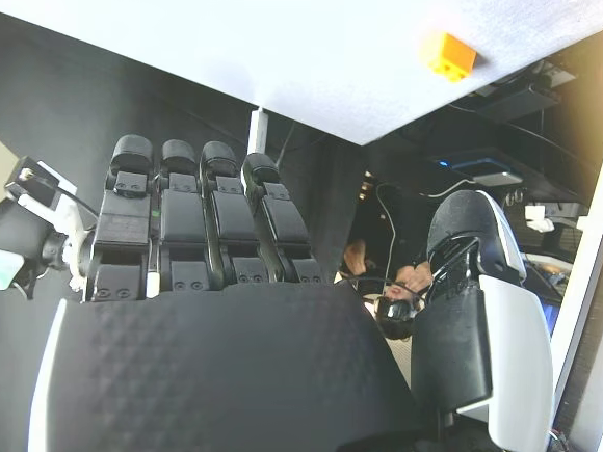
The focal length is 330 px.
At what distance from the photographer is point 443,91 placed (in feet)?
1.049

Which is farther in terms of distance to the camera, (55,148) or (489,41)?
(55,148)

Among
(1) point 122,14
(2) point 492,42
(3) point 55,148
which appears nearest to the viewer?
(2) point 492,42

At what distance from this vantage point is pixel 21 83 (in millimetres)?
549

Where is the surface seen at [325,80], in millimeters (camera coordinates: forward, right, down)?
(375, 27, -161)

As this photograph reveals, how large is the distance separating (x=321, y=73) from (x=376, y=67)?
0.223 feet

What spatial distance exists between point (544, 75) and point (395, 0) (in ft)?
1.600

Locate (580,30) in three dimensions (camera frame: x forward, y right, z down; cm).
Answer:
(19.4, 17.2, -12.1)

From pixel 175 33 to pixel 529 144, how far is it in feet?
2.588

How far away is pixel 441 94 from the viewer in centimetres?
32.5

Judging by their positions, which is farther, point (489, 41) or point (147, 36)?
point (147, 36)

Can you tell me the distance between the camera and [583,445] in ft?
0.997

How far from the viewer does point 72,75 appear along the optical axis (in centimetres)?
59.1

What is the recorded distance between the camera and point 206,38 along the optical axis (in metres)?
0.359

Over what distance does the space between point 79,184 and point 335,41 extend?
539 mm

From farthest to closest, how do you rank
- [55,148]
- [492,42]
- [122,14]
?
1. [55,148]
2. [122,14]
3. [492,42]

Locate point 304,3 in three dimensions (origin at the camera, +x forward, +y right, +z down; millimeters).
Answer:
(265, 2, -175)

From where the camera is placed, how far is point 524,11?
0.197m

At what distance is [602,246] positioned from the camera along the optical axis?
0.351 metres

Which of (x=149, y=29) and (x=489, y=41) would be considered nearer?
(x=489, y=41)

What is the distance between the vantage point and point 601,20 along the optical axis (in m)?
0.182

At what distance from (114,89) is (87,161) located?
0.144 metres

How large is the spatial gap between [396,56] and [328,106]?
153 mm
